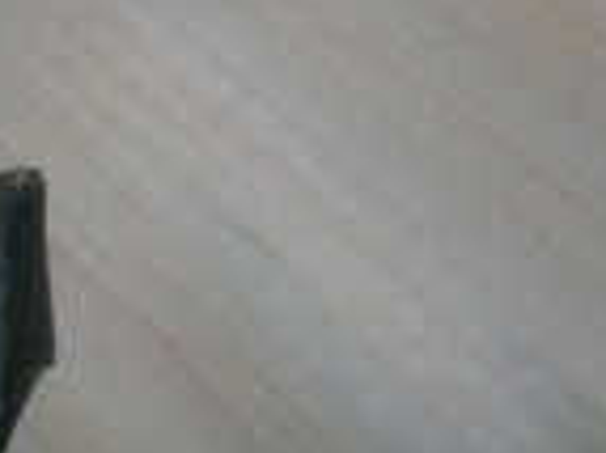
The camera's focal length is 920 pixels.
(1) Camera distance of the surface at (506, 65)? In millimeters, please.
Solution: 158
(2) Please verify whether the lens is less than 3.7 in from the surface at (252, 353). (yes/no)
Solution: no
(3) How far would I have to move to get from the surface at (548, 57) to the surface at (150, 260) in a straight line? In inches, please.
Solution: 3.0
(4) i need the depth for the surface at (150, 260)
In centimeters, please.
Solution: 14.6
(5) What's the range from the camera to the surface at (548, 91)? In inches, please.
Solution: 6.1
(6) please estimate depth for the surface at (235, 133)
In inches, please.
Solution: 6.1
